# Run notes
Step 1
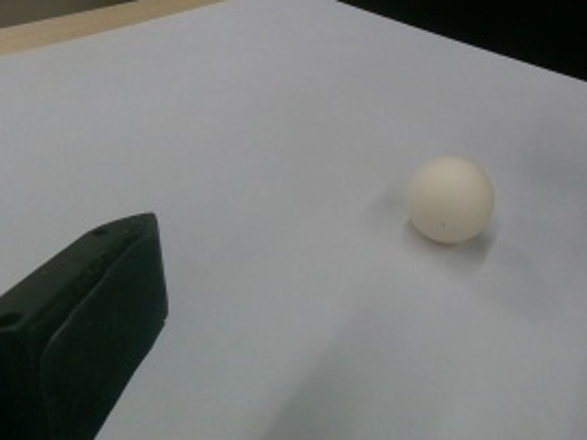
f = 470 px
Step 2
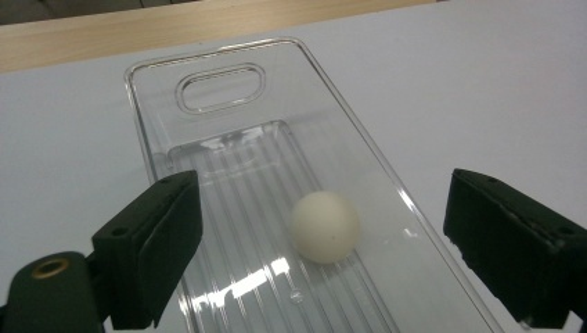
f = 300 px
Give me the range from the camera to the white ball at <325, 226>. 15.6 centimeters
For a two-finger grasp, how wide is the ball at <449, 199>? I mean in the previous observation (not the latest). 3.9 centimeters
